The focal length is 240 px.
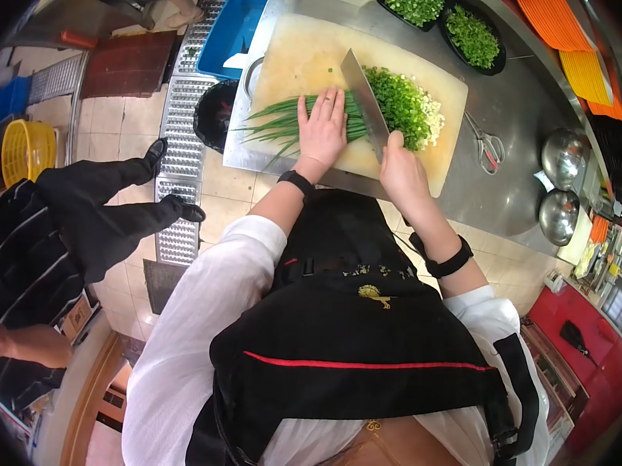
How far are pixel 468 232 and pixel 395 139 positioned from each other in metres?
1.518

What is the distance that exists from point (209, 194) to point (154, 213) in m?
0.366

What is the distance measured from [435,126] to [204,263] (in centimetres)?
49.1

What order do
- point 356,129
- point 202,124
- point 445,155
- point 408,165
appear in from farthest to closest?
1. point 202,124
2. point 445,155
3. point 356,129
4. point 408,165

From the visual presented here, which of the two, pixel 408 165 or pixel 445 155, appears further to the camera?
pixel 445 155

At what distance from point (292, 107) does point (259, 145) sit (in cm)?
9.3

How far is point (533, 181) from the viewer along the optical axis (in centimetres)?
51.3

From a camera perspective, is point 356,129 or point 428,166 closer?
point 356,129

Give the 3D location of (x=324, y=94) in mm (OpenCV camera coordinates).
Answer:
(23, -244, 367)

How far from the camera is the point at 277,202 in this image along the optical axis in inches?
13.80

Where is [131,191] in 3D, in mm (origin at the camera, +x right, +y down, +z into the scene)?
(-1078, -249, 1114)

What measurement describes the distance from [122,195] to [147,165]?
0.422 m

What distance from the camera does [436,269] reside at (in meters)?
0.317

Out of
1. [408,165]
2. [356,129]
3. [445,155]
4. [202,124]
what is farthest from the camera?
[202,124]

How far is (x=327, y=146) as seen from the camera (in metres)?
0.389

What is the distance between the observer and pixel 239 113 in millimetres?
395

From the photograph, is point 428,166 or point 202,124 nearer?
point 428,166

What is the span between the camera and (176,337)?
16.4cm

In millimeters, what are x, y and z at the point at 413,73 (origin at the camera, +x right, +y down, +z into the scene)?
(208, -327, 372)

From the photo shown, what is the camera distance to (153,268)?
1.321 m

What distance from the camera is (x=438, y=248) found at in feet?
0.971

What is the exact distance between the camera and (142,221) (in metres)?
0.806

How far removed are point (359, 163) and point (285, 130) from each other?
0.158 metres
